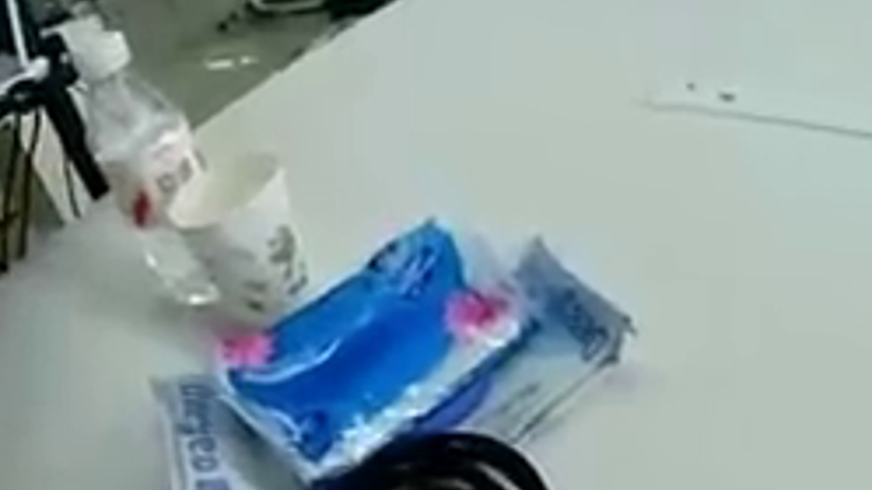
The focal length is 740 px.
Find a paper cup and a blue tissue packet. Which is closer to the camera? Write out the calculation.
Paper cup: at (253, 243), depth ≈ 37.9 cm
Blue tissue packet: at (411, 330), depth ≈ 33.7 cm
Depths: 33.7 < 37.9
Answer: blue tissue packet
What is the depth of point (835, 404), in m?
0.262
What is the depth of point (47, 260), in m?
0.598
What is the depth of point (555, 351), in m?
0.316
